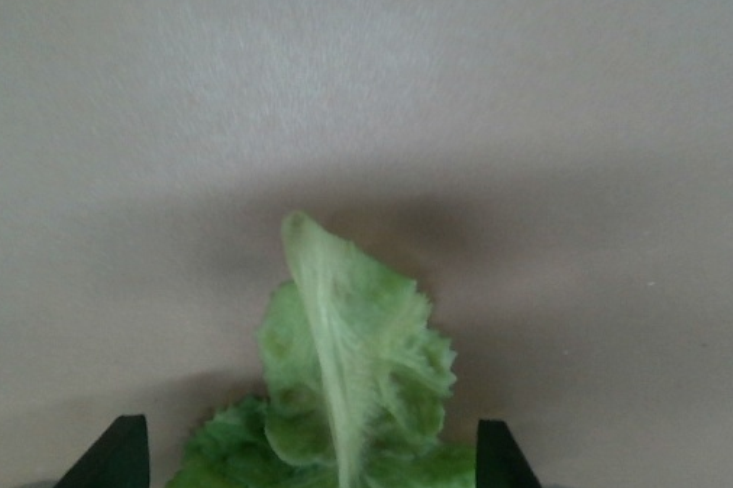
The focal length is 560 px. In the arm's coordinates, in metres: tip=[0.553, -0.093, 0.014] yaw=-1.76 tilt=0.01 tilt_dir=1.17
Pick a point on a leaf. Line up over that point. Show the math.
Leaf: at (344, 452)
Where the gripper would land: (319, 416)
Gap right in the image ≈ 0.008 m
Gap up in the image ≈ -0.006 m
Image right, in the arm's axes = (cos(yaw), sin(yaw)) = (cos(-1.76), sin(-1.76)) = (-0.188, -0.982)
Image up, in the arm's axes = (-sin(yaw), cos(yaw)) = (0.982, -0.188)
Move = gap right × image right + gap up × image up = 0.008 × (-0.188, -0.982) + (-0.006) × (0.982, -0.188) = (-0.007, -0.007) m
New position = tip + move = (0.553, -0.093) + (-0.007, -0.007) = (0.546, -0.100) m
Length of the move = √((-0.007)² + (-0.007)²) = 0.010 m
Lined up before the move (within 0.02 m)? 0.010 < 0.02, so yes
